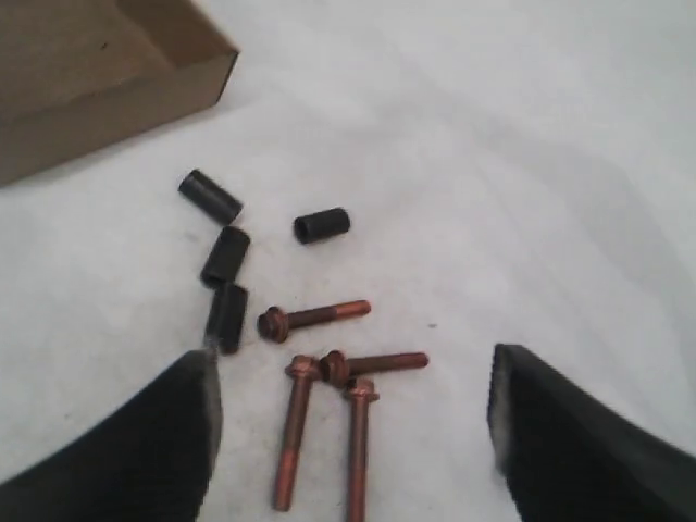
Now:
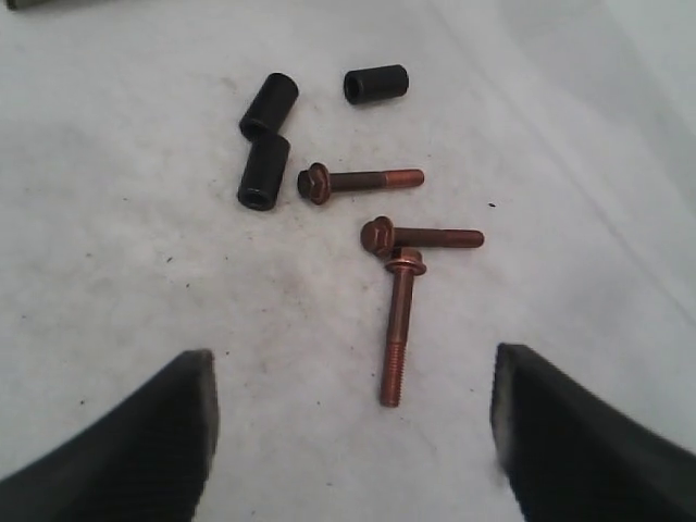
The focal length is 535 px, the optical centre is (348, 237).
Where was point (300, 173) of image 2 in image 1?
[259, 317]
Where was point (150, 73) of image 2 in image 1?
[120, 236]
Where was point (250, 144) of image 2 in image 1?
[212, 293]
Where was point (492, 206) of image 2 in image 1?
[431, 326]
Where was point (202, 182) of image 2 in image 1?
[170, 333]
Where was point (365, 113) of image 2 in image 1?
[314, 251]
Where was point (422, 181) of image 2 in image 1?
[369, 310]
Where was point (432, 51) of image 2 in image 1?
[368, 190]
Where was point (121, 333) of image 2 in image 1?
hidden
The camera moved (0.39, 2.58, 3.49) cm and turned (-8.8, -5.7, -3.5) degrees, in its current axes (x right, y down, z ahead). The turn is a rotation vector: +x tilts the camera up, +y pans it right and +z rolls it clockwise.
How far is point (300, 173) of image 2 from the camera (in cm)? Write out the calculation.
Same point in image 1: (259, 317)
Lens distortion: small
Without the rotation = (259, 317) rotated by (8.8, 5.7, 3.5) degrees = (312, 230)
Parallax in y = 230 − 173 = 57 px
Pixels from centre = 230 − 237 = -7 px
Depth = (focal length × move down − pixels from centre × move ahead) / parallax = (535 × 2.58 − (-7) × 3.49) / 57 = (1380.3 − (-24.43)) / 57 = 1404.73 / 57 = 24.6 cm
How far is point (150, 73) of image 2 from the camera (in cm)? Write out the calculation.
Same point in image 1: (120, 236)
Lens distortion: small
Without the rotation = (120, 236) rotated by (8.8, 5.7, 3.5) degrees = (181, 143)
Parallax in y = 143 − 73 = 70 px
Pixels from centre = 143 − 237 = -94 px
Depth = (focal length × move down − pixels from centre × move ahead) / parallax = (535 × 2.58 − (-94) × 3.49) / 70 = (1380.3 − (-328.06)) / 70 = 1708.36 / 70 = 24.4 cm
